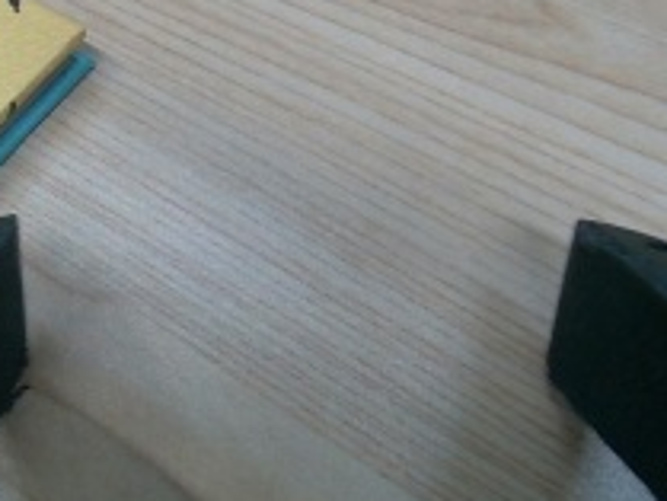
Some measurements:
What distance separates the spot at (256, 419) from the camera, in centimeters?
9.9 centimeters.
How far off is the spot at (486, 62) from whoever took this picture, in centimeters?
13.4 centimeters.
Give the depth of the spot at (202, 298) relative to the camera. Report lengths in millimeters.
106 millimeters.
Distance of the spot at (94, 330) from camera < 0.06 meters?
No.
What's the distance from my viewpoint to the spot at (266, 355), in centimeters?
10.3 centimeters.
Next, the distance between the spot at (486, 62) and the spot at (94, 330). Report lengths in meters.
0.086 meters.
